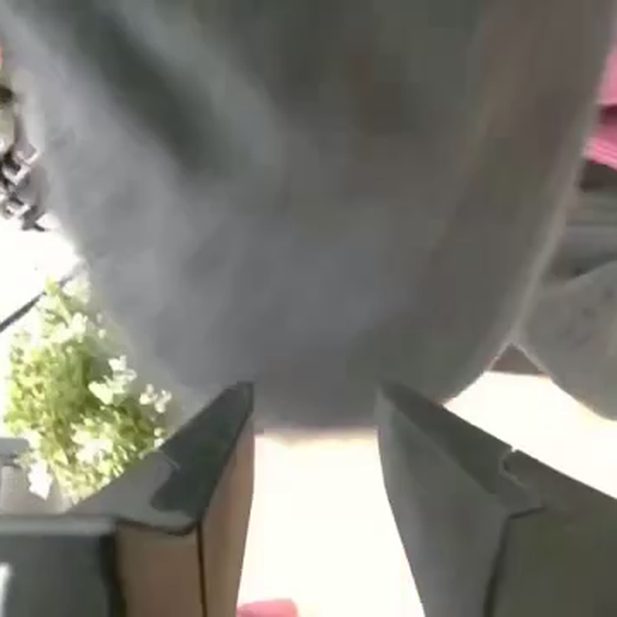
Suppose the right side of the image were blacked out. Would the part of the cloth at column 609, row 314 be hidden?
yes
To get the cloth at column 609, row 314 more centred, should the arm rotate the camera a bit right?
yes
